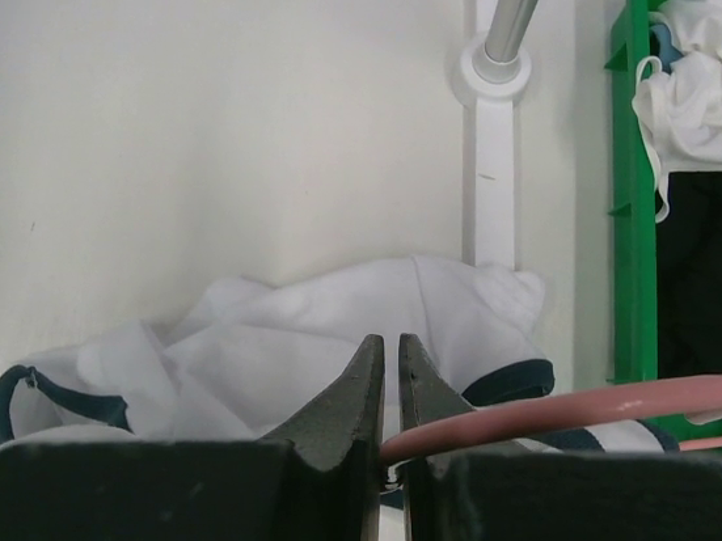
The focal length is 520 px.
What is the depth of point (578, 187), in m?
0.400
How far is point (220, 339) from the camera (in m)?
0.281
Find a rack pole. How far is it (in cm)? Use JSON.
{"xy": [505, 11], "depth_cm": 32.1}
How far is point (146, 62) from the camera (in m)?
0.384
